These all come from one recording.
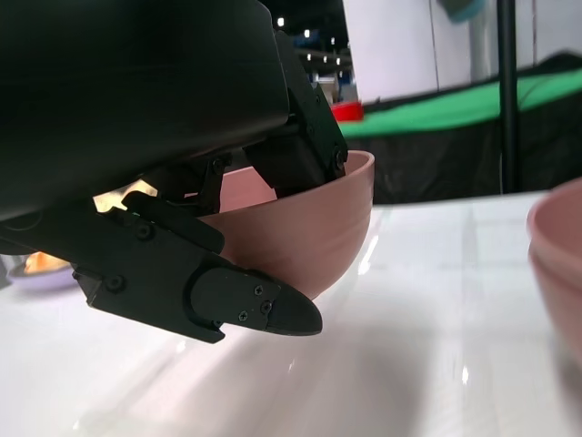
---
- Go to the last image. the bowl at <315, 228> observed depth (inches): 4.9
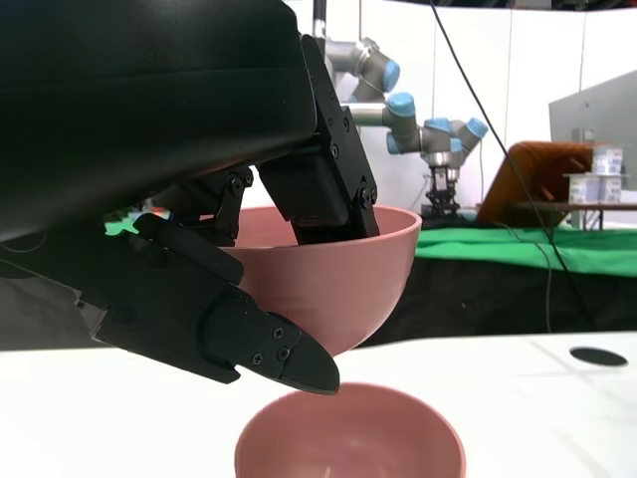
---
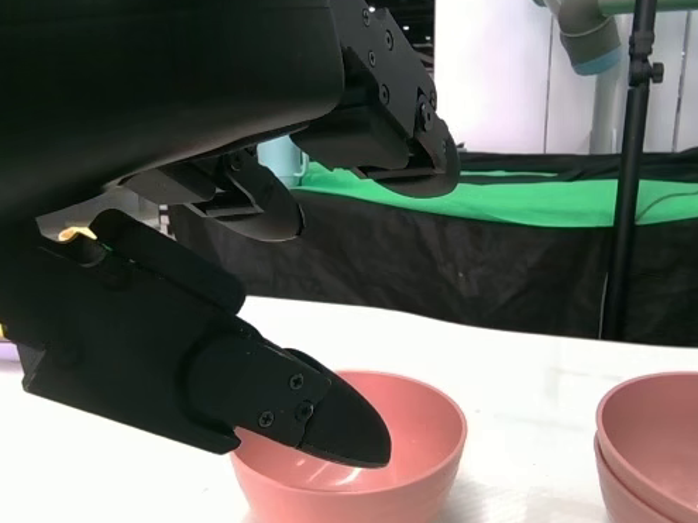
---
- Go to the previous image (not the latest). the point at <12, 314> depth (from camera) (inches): 27.5
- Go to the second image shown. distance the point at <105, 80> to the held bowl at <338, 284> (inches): 3.5
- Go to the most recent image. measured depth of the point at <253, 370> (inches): 4.1
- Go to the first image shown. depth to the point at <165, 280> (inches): 3.4
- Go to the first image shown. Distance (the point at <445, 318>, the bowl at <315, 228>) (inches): 5.1
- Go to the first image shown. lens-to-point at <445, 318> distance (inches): 8.3
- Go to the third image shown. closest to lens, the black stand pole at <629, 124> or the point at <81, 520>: point at <81, 520>
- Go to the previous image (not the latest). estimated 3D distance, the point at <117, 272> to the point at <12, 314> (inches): 32.2
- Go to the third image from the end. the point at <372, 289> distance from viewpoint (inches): 10.3
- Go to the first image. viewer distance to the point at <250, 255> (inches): 4.8
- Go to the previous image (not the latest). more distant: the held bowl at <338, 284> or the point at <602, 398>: point at <602, 398>
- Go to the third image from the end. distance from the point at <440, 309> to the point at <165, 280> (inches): 7.2
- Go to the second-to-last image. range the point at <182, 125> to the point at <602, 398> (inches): 18.4
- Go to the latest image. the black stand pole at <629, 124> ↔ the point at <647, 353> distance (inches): 13.3
